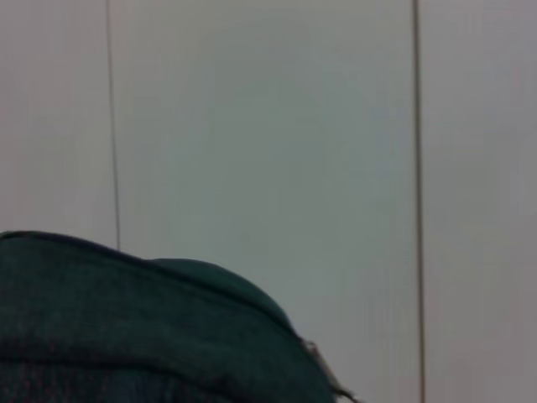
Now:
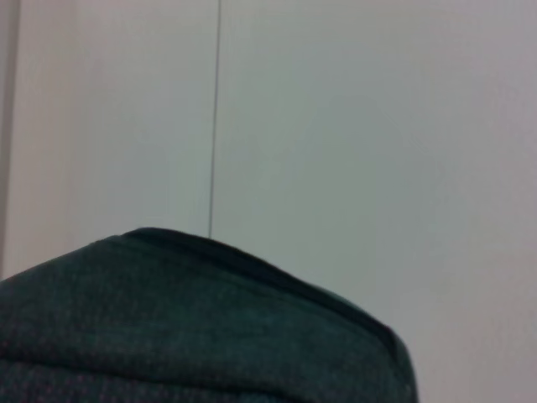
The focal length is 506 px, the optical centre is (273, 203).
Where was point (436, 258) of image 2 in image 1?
[321, 208]
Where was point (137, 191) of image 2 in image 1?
[40, 172]
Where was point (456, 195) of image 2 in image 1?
[333, 150]
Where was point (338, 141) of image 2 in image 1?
[231, 108]
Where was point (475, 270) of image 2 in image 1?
[353, 216]
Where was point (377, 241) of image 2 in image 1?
[271, 199]
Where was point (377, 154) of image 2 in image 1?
[265, 118]
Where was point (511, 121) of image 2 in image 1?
[374, 80]
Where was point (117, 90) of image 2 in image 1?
[12, 70]
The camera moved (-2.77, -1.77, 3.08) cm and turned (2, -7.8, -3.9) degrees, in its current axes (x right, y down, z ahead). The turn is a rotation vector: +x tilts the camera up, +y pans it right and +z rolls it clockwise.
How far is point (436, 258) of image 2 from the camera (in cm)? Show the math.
In image 1: (321, 208)
Lens distortion: small
Corrected for the turn = (321, 208) rotated by (-2, 7.8, 3.9) degrees = (391, 232)
Disparity in x = 391 − 436 = -45 px
Pixels from centre = 391 − 273 = 118 px
Depth = (focal length × move right − pixels from centre × move ahead) / disparity = (506 × (-2.77) − 118 × 3.08) / (-45) = (-1401.62 − 363.44) / (-45) = -1765.06 / (-45) = 39.2 cm
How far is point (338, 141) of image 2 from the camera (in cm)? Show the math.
In image 1: (231, 108)
Lens distortion: small
Corrected for the turn = (231, 108) rotated by (-2, 7.8, 3.9) degrees = (306, 126)
Disparity in x = 306 − 338 = -32 px
Pixels from centre = 306 − 273 = 33 px
Depth = (focal length × move right − pixels from centre × move ahead) / disparity = (506 × (-2.77) − 33 × 3.08) / (-32) = (-1401.62 − 101.64) / (-32) = -1503.26 / (-32) = 47.0 cm
